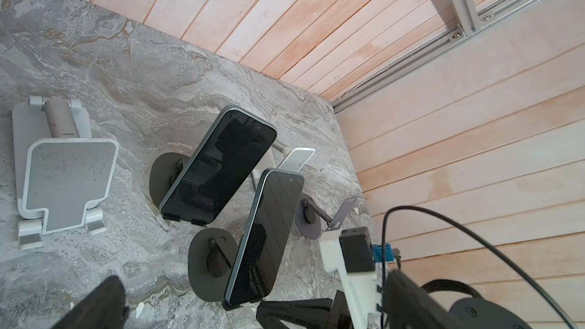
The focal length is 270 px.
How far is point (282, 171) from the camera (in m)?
0.299
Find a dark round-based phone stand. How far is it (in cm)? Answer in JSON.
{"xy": [214, 245], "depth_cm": 35.0}
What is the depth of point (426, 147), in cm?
70.9
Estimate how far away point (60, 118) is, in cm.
25.7
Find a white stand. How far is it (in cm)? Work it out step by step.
Position in the image: (65, 162)
Edges: (15, 173), (113, 168)
Apparent span = √((113 - 15)² + (173 - 168)²) = 98 px
Physical span ≈ 8.6 cm
Distance = focal length × physical span / apparent span = 270 × 8.6 / 98 = 23.7 cm
